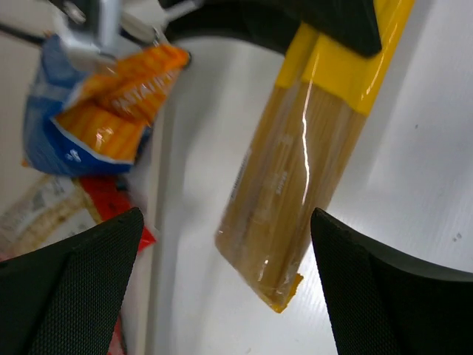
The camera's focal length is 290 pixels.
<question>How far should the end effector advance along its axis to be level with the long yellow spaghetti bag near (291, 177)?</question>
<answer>Something like 2.7 centimeters.</answer>
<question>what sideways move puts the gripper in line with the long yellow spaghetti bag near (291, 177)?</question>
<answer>3.8 centimeters to the right, roughly.</answer>
